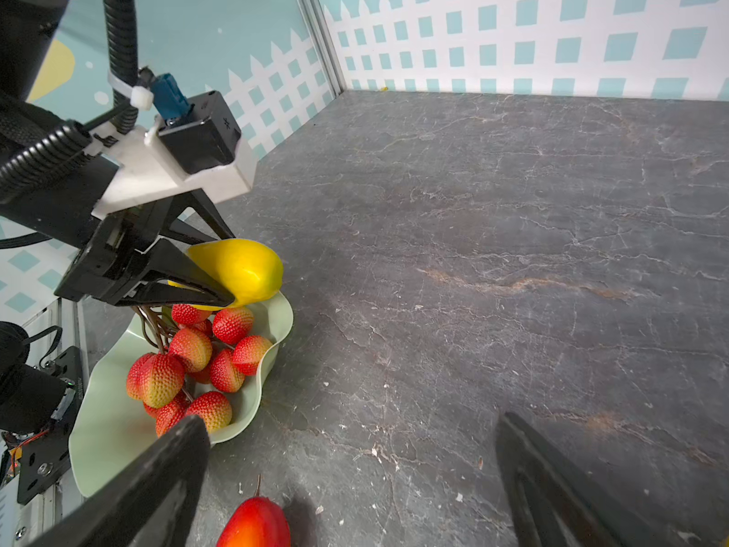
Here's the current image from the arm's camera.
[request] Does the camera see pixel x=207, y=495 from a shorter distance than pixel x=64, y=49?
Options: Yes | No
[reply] Yes
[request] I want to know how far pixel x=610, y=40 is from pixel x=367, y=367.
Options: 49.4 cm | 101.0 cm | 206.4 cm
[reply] 49.4 cm
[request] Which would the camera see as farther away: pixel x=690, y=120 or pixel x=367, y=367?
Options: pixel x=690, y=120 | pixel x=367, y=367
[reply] pixel x=690, y=120
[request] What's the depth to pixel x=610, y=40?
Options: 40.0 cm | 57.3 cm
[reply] 40.0 cm
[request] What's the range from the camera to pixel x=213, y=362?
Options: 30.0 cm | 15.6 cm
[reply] 30.0 cm
